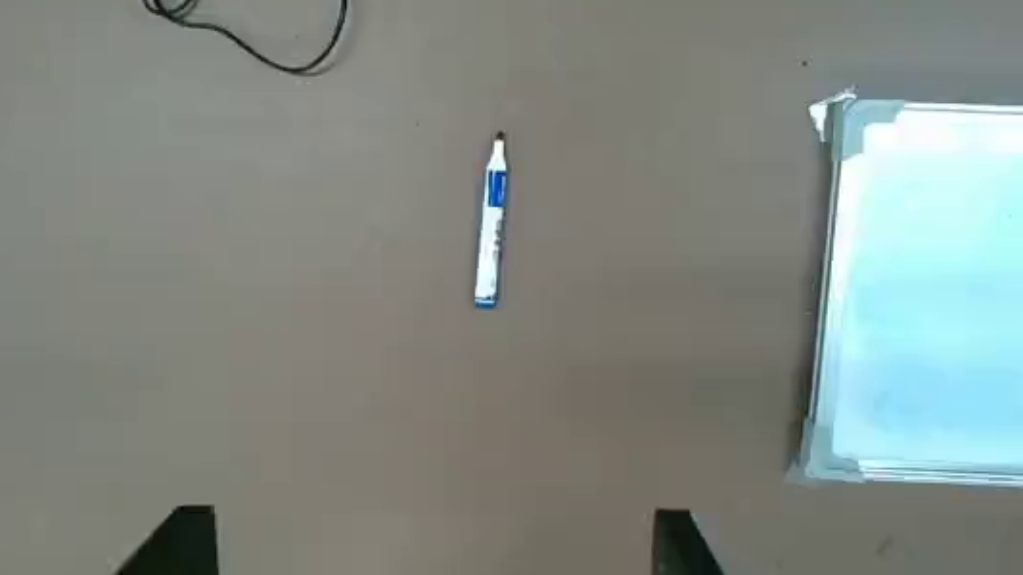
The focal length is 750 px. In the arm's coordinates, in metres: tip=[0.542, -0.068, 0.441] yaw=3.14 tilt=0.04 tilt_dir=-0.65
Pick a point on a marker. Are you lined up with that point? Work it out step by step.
Marker: pixel (487, 221)
Spot straight below the gripper: (494, 286)
Offset right in the image ≈ -0.005 m
Offset up in the image ≈ 0.051 m
Image right, in the arm's axes = (cos(yaw), sin(yaw)) = (cos(3.14), sin(3.14)) = (-1.000, 0.002)
Image up, in the arm's axes = (-sin(yaw), cos(yaw)) = (-0.002, -1.000)
Move = offset right × image right + offset up × image up = -0.005 × (-1.000, 0.002) + 0.051 × (-0.002, -1.000) = (0.005, -0.051) m
Target = tip + move = (0.542, -0.068) + (0.005, -0.051) = (0.547, -0.119) m
Length of the move = √(0.005² + (-0.051)²) = 0.051 m
Lined up (within 0.02 m)? 0.051 ≥ 0.02, so no
